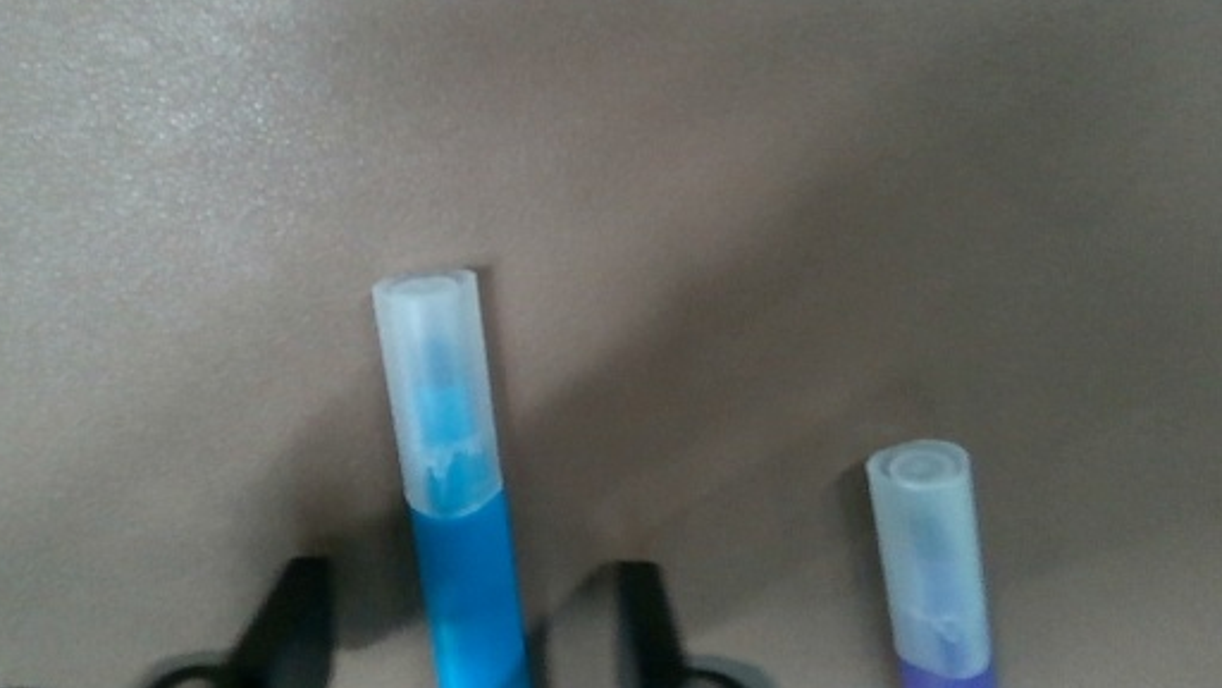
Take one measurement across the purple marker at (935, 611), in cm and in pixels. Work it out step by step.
True span: about 1.6 cm
Edge pixels: (888, 618), (990, 605)
Span in pixels = sqrt((990 - 888)^2 + (618 - 605)^2) = 103 px
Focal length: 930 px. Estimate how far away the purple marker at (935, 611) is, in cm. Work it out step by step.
Distance = focal length * true span / span in pixels = 930 * 1.6 / 103 = 14.4 cm
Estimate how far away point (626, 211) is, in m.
0.141
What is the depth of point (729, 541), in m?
0.155
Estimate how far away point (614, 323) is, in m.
0.145
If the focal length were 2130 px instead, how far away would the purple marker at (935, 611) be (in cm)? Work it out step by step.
Distance = focal length * true span / span in pixels = 2130 * 1.6 / 103 = 33.1 cm
